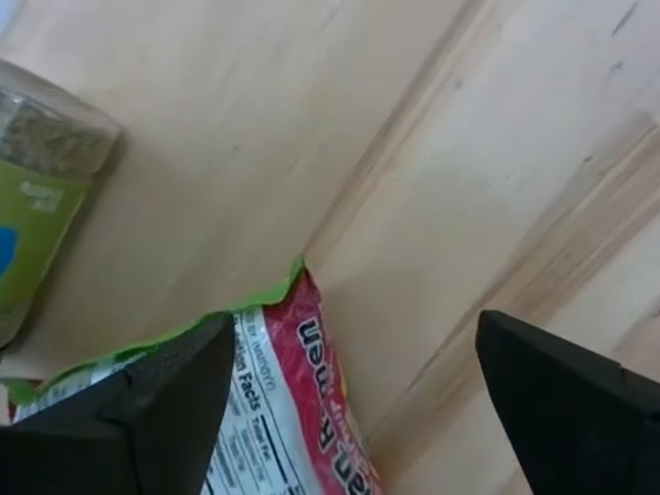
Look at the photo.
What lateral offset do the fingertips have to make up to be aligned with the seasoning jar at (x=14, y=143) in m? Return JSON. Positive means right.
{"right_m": -0.092}

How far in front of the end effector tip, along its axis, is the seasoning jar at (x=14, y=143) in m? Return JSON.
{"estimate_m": 0.026}

